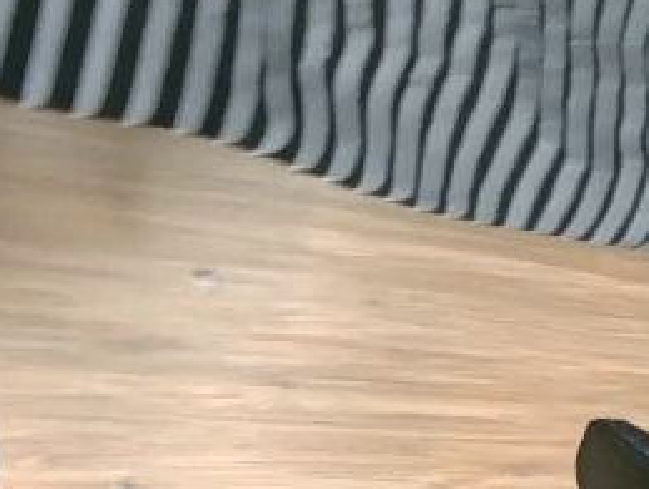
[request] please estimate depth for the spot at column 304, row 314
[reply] Approximately 239 millimeters.
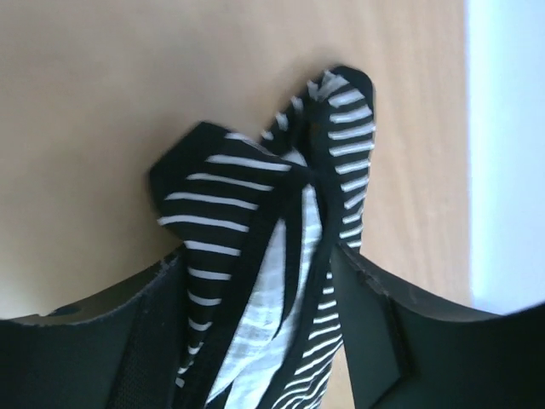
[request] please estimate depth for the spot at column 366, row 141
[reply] Approximately 183 millimeters.
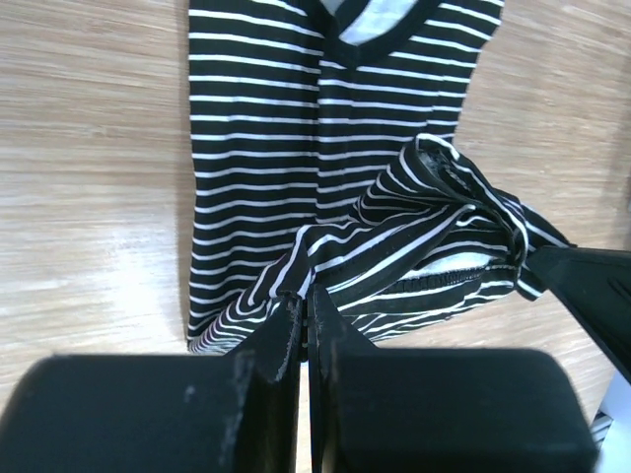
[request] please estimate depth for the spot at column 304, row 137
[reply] Approximately 223 millimeters.
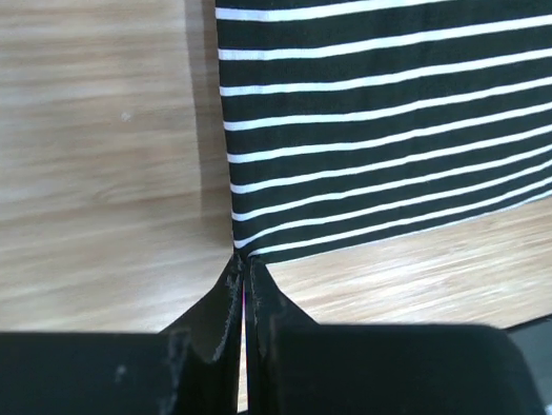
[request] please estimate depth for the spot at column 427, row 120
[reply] Approximately 147 millimeters.
